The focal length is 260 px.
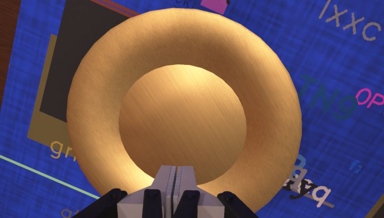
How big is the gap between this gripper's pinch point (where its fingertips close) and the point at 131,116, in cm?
14.2

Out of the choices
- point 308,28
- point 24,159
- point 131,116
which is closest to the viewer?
point 308,28

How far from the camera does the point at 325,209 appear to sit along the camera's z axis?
0.901ft

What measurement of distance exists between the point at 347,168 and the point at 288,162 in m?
0.067

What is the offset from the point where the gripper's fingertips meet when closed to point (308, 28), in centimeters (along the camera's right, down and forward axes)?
(11.1, -11.1, 9.1)

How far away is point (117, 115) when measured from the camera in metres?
0.264

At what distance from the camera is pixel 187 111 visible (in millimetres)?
255

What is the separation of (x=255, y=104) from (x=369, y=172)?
0.453 feet

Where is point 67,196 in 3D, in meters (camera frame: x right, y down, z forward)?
(-0.147, 0.103, 0.304)

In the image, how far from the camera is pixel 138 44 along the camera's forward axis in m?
0.234

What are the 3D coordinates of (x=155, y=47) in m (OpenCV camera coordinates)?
(-0.034, -0.056, 0.235)

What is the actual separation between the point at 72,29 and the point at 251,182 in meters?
0.233

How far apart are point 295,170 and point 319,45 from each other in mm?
125

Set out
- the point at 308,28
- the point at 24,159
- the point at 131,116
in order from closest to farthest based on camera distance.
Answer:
the point at 308,28
the point at 131,116
the point at 24,159

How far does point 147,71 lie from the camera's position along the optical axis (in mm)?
248

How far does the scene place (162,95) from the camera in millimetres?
254

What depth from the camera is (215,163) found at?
0.268m

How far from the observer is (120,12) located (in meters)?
0.240

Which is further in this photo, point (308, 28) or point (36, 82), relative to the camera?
point (36, 82)

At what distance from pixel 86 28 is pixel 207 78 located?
0.126 metres

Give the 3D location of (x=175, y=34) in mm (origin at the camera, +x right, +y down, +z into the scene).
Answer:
(-14, -66, 228)

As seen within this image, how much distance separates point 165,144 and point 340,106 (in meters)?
0.174

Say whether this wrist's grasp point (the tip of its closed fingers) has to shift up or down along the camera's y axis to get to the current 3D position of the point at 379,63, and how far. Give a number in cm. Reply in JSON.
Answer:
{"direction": "up", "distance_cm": 8.1}

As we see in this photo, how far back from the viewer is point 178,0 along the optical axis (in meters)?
0.231

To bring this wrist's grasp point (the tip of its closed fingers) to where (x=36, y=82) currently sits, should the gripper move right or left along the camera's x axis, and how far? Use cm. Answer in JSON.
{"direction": "left", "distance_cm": 15.4}

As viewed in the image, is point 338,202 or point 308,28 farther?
point 338,202
